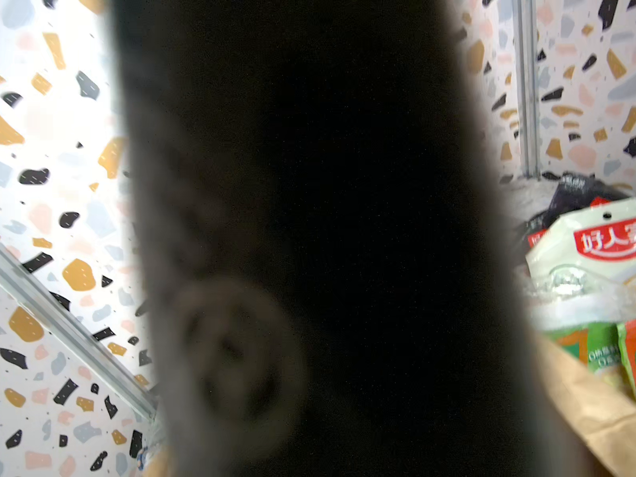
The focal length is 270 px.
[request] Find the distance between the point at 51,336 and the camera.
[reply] 47.6cm.
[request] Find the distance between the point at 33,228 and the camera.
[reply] 45.2cm.
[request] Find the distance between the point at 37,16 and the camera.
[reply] 39.6cm.
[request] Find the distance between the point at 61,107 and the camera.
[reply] 43.0cm.
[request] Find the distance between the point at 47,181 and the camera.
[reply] 44.5cm.
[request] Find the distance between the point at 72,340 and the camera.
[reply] 49.8cm.
